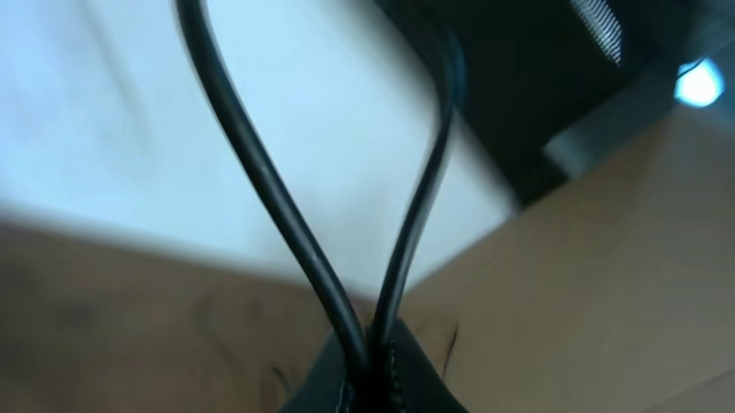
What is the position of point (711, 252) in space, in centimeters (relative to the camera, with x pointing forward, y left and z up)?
(62.1, -57.3, -7.9)

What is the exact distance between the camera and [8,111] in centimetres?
30.3

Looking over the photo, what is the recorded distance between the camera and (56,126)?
0.326 metres

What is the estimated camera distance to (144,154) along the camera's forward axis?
379 millimetres

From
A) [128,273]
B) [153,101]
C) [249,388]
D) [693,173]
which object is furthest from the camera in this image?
[693,173]

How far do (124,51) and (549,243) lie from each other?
2.525ft

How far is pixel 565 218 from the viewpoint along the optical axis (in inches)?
30.29

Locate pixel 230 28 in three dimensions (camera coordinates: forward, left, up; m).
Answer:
(0.322, 0.122, 0.155)

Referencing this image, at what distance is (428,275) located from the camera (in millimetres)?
911

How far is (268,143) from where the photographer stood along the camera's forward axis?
1.415ft

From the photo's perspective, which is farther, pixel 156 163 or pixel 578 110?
pixel 578 110

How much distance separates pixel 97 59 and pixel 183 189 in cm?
16.8

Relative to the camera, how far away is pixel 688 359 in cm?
59.9

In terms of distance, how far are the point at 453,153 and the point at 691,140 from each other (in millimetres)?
465

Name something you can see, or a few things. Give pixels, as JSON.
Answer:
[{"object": "black cable", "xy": [258, 172]}]

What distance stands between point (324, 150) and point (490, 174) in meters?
0.373

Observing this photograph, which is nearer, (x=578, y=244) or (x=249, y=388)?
(x=249, y=388)

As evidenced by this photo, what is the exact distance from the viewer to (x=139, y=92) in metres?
0.331
